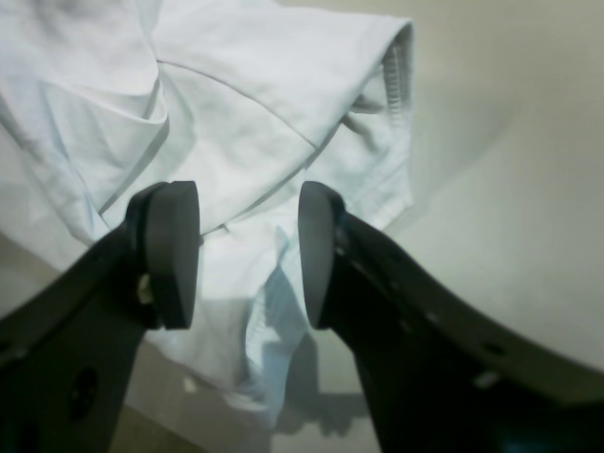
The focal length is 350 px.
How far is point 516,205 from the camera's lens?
21.4 centimetres

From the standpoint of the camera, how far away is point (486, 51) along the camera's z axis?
8.36 inches

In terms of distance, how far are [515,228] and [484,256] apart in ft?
0.08

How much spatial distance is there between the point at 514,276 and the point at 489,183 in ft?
0.19

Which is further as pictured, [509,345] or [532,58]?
[532,58]

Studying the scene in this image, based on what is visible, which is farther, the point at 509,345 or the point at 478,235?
the point at 478,235

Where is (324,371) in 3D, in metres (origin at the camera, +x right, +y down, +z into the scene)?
(0.013, 0.088, 0.210)

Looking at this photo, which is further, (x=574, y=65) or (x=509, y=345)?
(x=574, y=65)

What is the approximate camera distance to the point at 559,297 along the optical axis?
21.7cm

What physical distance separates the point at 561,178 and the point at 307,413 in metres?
0.20

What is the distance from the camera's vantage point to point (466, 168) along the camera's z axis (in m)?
0.21

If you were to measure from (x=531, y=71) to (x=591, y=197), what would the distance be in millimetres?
82

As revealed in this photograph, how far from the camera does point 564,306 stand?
0.22 meters

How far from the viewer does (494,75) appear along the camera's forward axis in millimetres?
213

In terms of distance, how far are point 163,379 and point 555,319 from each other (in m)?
0.23

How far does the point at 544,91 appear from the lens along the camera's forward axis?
0.21 metres

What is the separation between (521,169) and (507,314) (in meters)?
0.09

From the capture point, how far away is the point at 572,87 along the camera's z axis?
0.22 metres

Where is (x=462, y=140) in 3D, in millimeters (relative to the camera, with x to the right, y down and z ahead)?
(92, -50, 212)

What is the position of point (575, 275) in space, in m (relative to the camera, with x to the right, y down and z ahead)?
(0.159, 0.029, 0.217)

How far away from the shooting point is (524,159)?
214 mm
